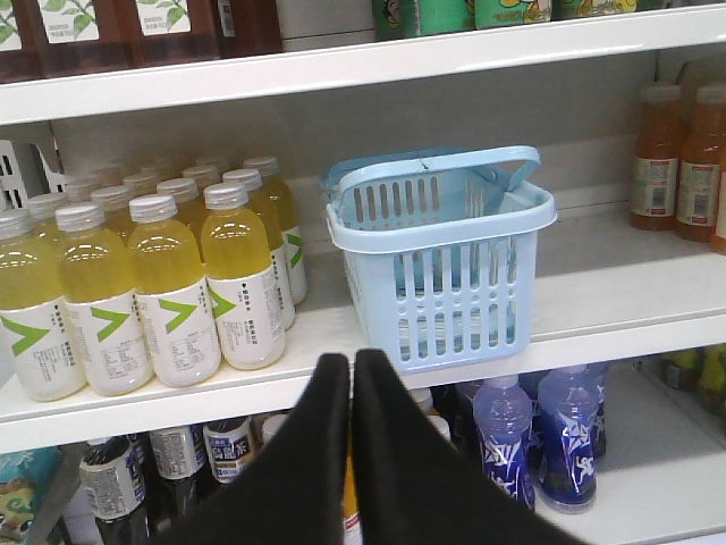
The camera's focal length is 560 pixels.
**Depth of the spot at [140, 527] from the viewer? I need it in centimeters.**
69.5

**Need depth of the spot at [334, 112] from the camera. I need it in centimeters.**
82.4

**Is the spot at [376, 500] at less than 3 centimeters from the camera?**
Nope.

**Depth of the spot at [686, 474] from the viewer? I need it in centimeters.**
76.6

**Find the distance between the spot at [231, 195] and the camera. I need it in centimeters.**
52.3

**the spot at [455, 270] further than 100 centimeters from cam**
Nope.

